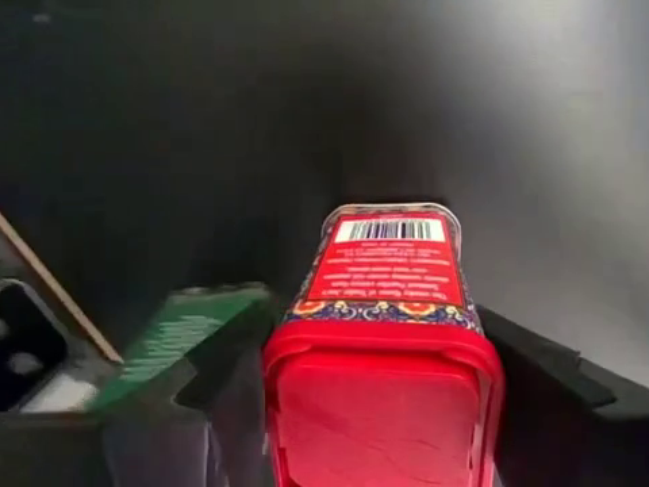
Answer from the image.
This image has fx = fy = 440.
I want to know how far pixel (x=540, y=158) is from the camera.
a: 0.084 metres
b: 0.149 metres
b
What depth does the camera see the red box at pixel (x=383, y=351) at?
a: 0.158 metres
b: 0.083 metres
b
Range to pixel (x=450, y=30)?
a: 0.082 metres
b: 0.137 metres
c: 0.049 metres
b
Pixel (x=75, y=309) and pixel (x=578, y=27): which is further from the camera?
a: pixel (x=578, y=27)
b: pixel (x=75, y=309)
b
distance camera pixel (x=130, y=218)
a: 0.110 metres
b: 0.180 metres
b
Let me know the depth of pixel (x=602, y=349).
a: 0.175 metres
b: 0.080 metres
a
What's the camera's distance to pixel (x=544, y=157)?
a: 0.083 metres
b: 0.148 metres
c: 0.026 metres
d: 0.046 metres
b
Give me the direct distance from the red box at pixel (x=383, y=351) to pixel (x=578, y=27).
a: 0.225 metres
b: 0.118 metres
b
